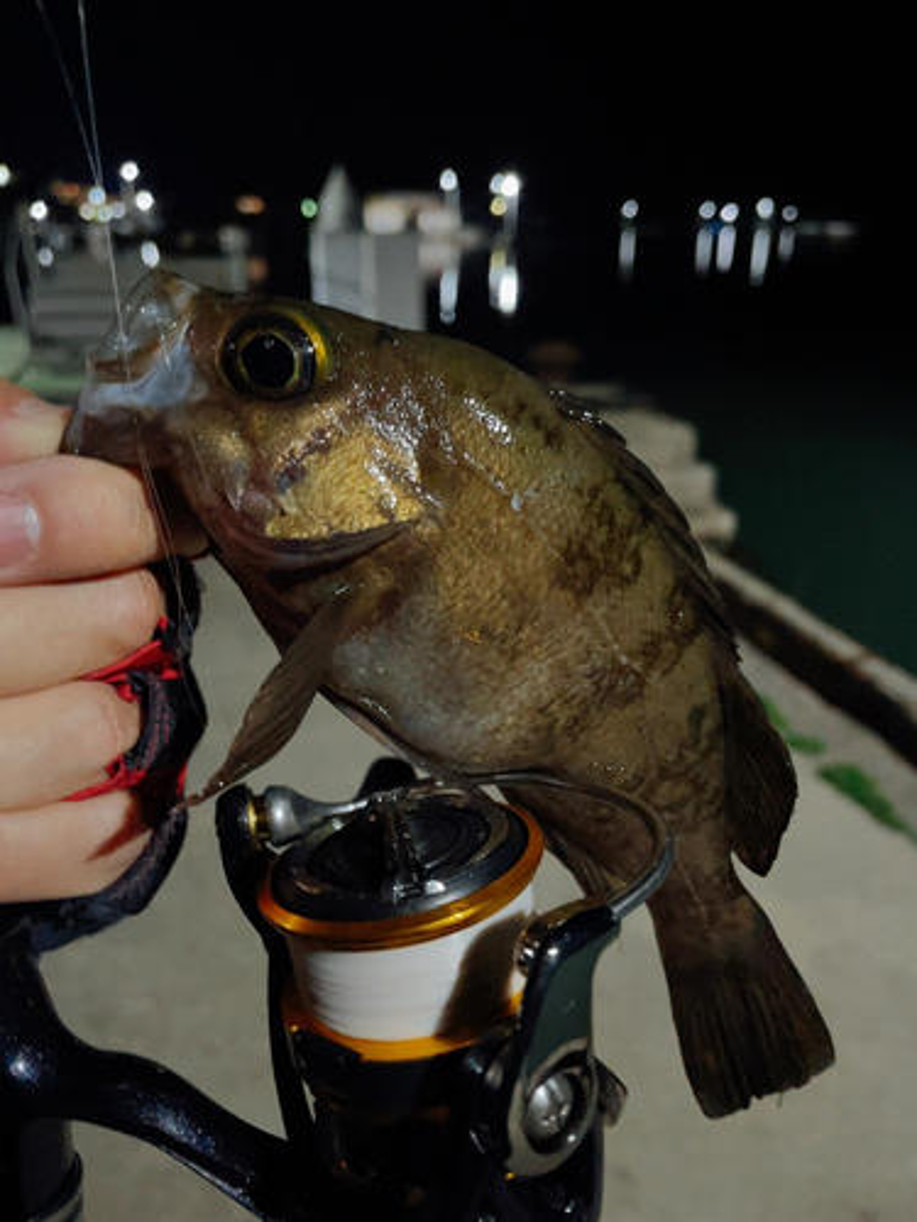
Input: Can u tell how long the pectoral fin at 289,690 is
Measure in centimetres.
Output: approximately 4.8 cm
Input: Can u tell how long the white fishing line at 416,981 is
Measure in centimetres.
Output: approximately 3.8 cm
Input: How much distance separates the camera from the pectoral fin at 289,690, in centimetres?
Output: approximately 24.5 cm
